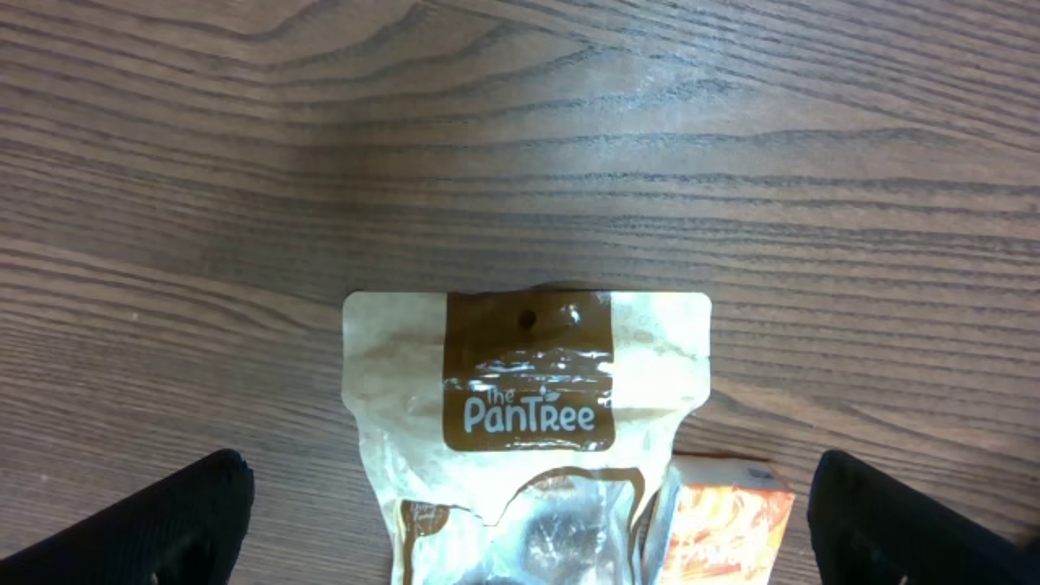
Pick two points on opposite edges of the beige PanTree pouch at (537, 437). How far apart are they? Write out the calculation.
Real span ≈ 13.4 cm
Edges: (359, 437), (673, 437)
Apparent span = 673 - 359 = 314 px
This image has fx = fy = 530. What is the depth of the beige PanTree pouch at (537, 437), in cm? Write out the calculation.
Depth = focal length · real span / apparent span = 530 · 13.4 / 314 = 22.6 cm
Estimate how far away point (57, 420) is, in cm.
24.0
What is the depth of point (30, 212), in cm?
21.1
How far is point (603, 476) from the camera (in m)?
0.219
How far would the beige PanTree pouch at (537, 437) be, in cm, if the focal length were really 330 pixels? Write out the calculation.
Depth = focal length · real span / apparent span = 330 · 13.4 / 314 = 14.1 cm
